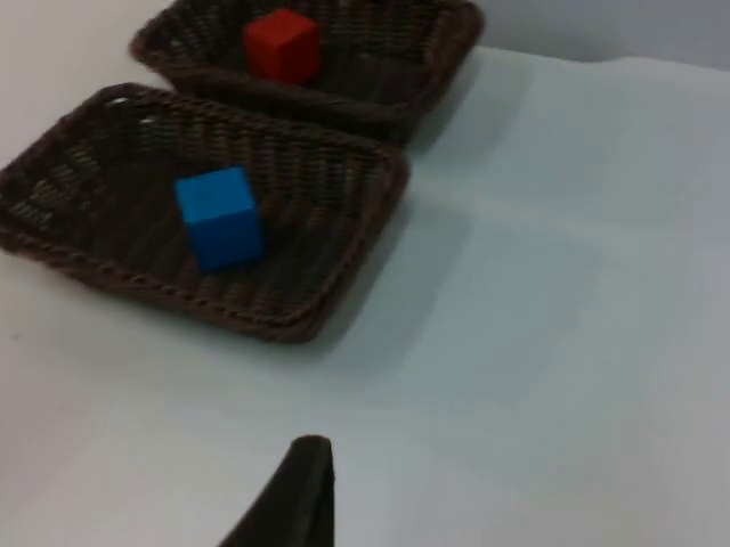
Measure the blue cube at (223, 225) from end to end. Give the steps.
Real size: about 6.8 cm
Endpoints: (208, 173), (234, 263)
Size in pixels = sqrt((234 - 208)^2 + (263 - 173)^2) = 94 px
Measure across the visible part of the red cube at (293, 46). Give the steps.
Real size: about 7.1 cm
Endpoints: (244, 46), (321, 46)
Size in pixels = 321 - 244 = 77 px
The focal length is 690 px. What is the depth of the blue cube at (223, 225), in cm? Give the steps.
Distance from the camera = focal length * real size / size in pixels = 690 * 6.8 / 94 = 49.9 cm
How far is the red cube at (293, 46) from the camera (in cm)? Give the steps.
Distance from the camera = focal length * real size / size in pixels = 690 * 7.1 / 77 = 63.6 cm
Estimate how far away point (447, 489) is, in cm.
41.1
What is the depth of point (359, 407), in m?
0.45
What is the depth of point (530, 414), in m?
0.44
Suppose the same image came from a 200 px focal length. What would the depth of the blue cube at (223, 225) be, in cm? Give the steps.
Distance from the camera = focal length * real size / size in pixels = 200 * 6.8 / 94 = 14.5 cm
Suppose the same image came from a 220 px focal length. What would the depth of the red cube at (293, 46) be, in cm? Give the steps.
Distance from the camera = focal length * real size / size in pixels = 220 * 7.1 / 77 = 20.3 cm
